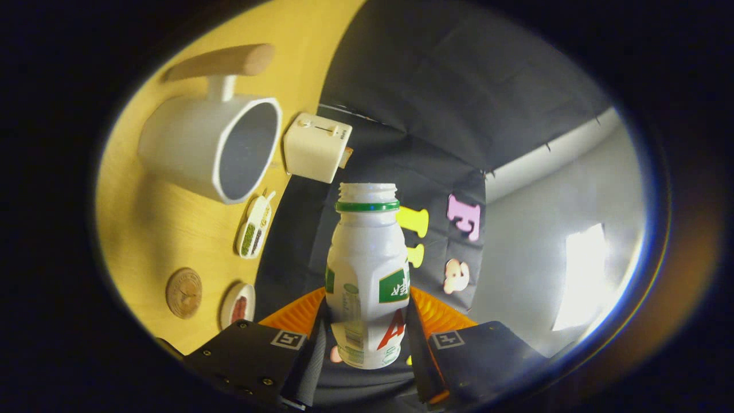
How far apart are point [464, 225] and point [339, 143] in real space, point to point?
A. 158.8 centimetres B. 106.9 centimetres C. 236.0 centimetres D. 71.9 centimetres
B
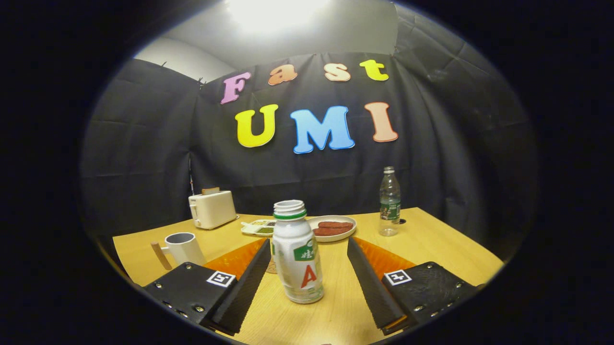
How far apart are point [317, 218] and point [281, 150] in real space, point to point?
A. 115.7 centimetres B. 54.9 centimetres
B
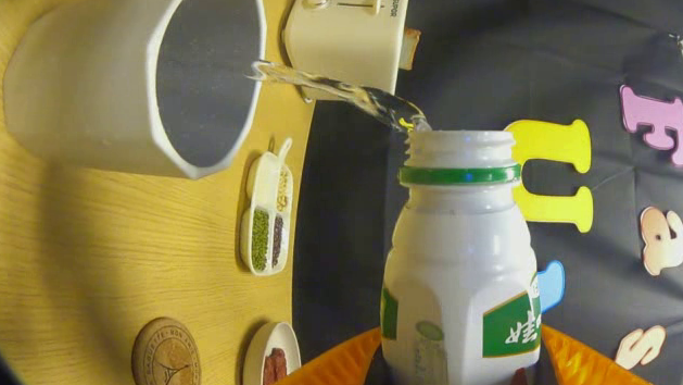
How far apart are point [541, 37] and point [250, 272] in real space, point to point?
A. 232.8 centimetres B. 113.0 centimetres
B
